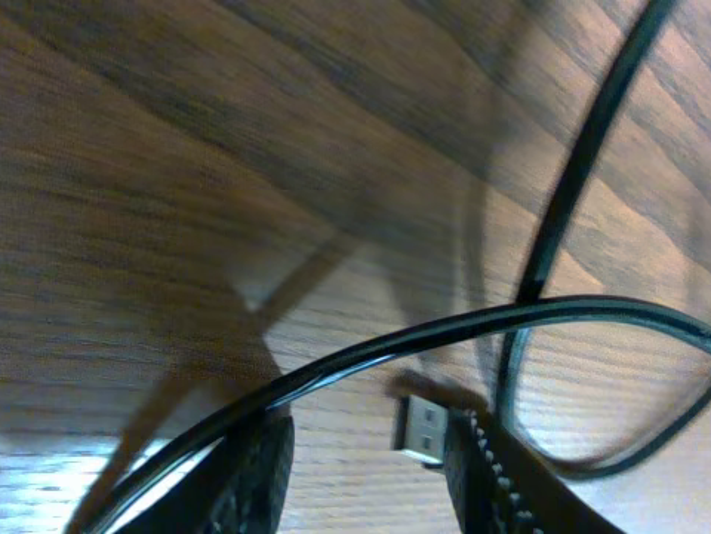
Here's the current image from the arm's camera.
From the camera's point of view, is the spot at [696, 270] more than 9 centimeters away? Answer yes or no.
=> yes
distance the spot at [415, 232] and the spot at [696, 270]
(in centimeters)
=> ~10.3 centimeters
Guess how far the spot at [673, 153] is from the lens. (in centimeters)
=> It's 11.4 centimeters away.
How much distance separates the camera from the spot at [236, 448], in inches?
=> Somewhere near 3.1 inches.
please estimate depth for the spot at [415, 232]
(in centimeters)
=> Maybe 9.2 centimeters.
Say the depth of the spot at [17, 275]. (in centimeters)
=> I'd estimate 6.7 centimeters.
